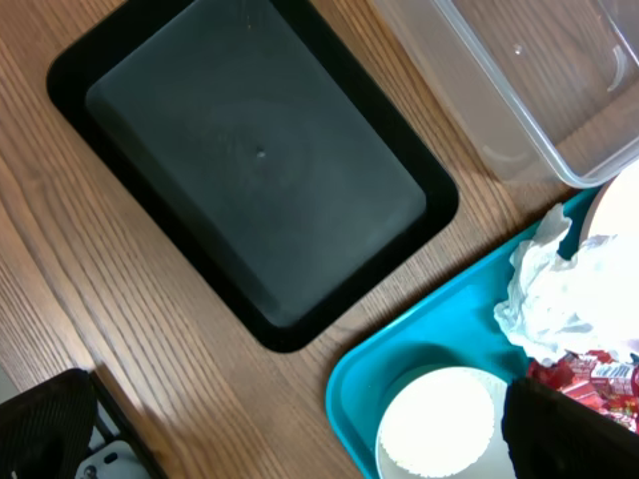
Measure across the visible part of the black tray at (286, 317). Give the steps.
True size ≈ 20.3 cm
Edges: (158, 221), (350, 57)
Apparent size = √((350 − 158)² + (221 − 57)²) = 253 px
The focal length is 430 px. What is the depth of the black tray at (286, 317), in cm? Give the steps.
Depth = focal length × true size / apparent size = 430 × 20.3 / 253 = 34.5 cm
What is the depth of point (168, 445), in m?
0.351
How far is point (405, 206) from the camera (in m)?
0.356
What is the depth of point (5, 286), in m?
0.340
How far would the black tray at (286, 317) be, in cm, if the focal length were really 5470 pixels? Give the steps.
Depth = focal length × true size / apparent size = 5470 × 20.3 / 253 = 438.9 cm
